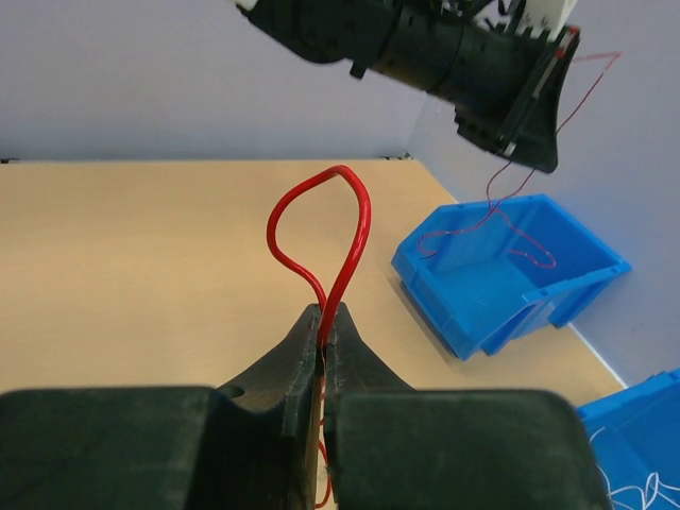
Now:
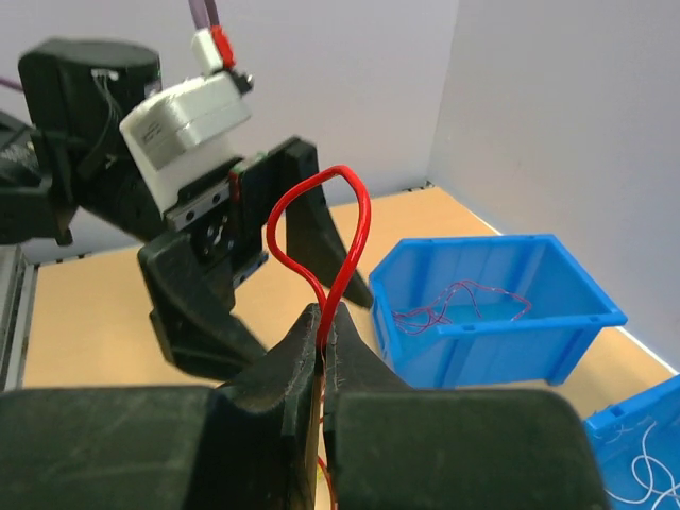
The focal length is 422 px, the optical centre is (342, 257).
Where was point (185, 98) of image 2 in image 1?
moved
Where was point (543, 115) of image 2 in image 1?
hidden
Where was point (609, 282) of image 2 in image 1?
hidden
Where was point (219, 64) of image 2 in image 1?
moved
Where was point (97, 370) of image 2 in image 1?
[5, 293]
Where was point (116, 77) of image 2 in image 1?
moved
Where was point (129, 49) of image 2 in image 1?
moved
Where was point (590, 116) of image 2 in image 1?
[591, 110]
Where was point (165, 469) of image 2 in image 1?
on the gripper
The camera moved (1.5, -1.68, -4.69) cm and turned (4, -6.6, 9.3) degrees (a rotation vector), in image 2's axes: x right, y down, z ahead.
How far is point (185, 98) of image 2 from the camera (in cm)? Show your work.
Match in image 1: it moved, so can't triangulate
Depth by eye ~ 18.0 cm
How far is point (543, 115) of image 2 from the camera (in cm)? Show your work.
Match in image 1: hidden, so can't triangulate
Depth by eye ~ 60.2 cm
